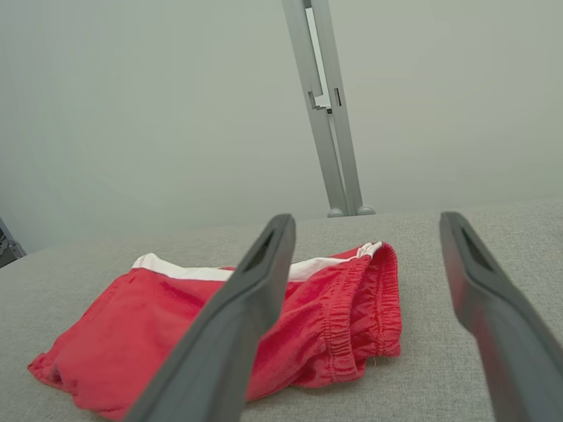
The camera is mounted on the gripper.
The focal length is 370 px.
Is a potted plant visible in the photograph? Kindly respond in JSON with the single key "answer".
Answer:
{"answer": "no"}
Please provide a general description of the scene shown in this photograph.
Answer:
A red fabric item with a white strip along one edge lies on a grey, textured surface. Two grey gripper fingers extend into the foreground, and a metal bar or frame stands against a plain, pale wall or panel behind.
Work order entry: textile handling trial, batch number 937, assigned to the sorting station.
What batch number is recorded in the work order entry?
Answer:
The recorded batch number is 937.
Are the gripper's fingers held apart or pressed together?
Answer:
Held apart.
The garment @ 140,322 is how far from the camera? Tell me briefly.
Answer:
0.36 m from the camera.
